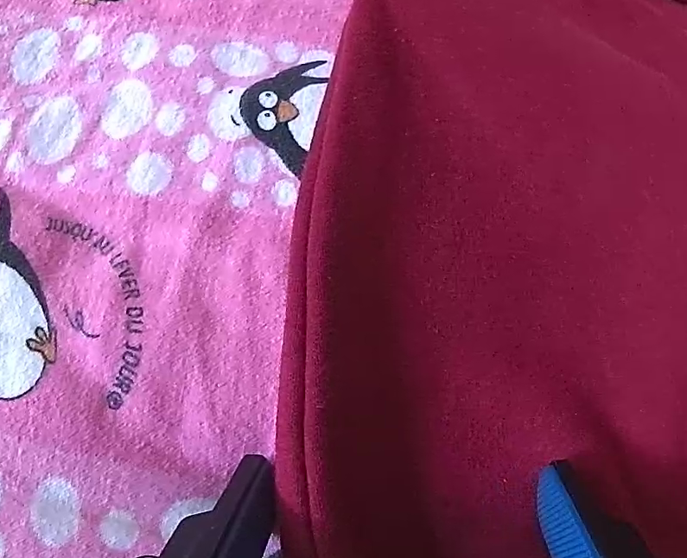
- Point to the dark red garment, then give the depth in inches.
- (586,229), 5.6 inches
